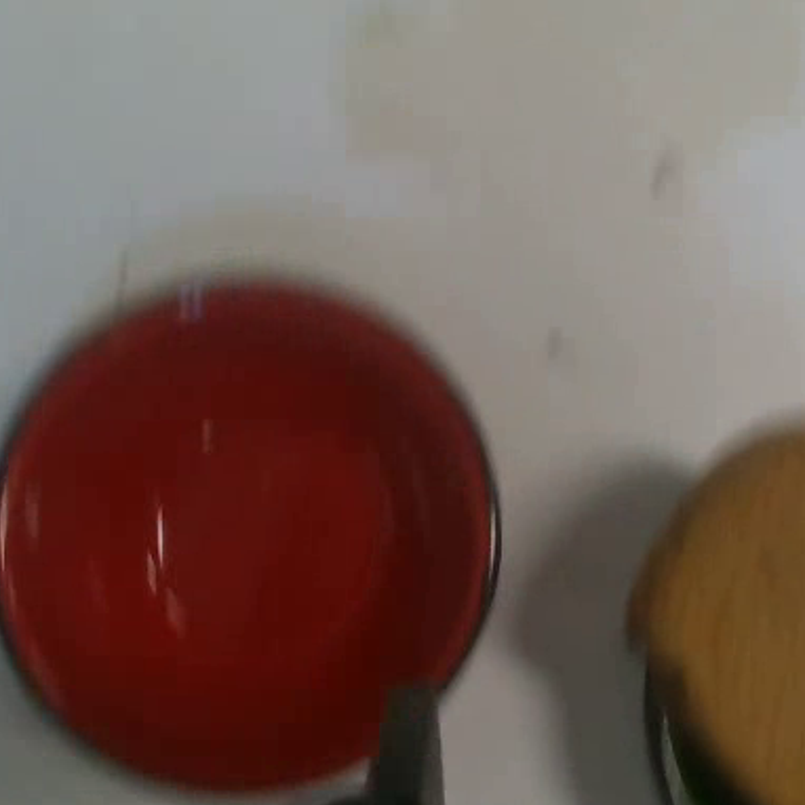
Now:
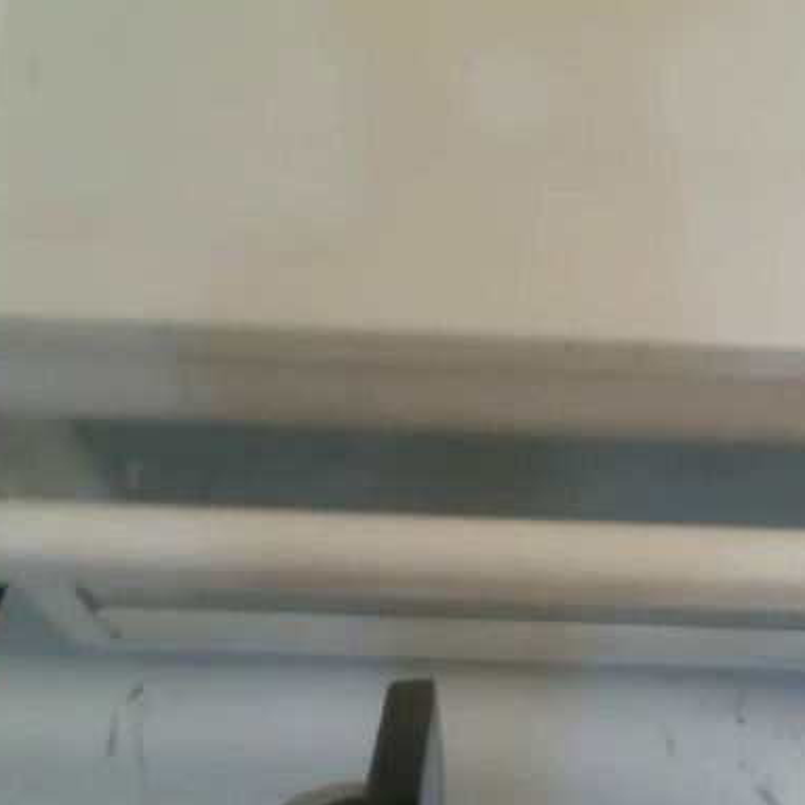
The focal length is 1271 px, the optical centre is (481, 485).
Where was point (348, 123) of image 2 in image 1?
out of view
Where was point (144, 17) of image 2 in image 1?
out of view
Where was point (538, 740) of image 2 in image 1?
out of view
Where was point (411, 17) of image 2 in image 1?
out of view
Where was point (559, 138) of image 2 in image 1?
out of view
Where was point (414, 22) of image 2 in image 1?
out of view
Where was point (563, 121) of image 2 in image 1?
out of view
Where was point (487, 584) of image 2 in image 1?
out of view
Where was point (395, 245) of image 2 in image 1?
out of view
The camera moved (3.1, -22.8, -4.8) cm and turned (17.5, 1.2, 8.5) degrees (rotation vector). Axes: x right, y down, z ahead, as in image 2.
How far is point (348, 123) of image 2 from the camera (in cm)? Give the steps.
Match in image 1: out of view, so can't triangulate
Depth by eye ≈ 33.6 cm
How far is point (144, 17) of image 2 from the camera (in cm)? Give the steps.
Match in image 1: out of view, so can't triangulate
Depth by eye ≈ 34.6 cm
